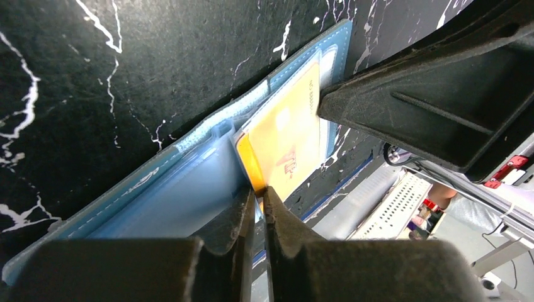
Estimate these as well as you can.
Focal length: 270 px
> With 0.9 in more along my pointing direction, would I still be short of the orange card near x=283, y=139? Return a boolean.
False
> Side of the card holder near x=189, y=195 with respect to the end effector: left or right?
For the card holder near x=189, y=195, it's left.
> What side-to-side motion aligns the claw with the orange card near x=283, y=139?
It comes to 0.5 in to the right.
